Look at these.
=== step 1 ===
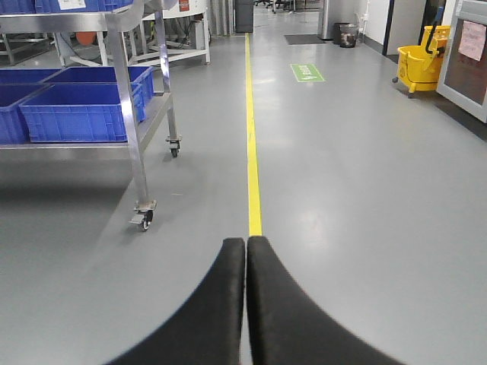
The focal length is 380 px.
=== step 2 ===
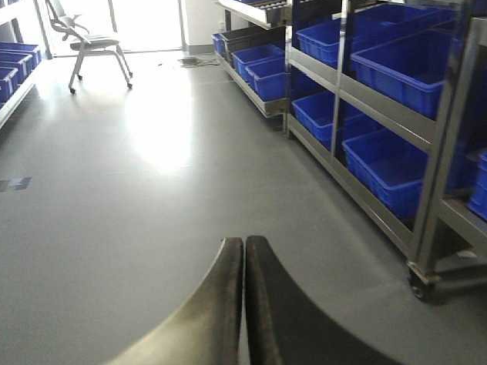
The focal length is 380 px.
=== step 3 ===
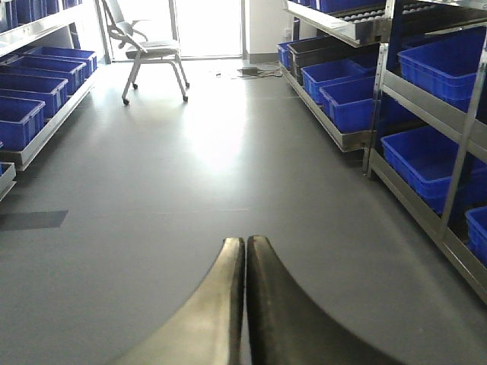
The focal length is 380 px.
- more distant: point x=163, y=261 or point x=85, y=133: point x=85, y=133
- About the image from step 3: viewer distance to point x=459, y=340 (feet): 3.8
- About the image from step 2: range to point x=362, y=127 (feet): 6.0
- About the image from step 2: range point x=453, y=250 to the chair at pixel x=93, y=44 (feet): 11.0
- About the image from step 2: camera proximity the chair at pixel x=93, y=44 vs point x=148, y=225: point x=148, y=225
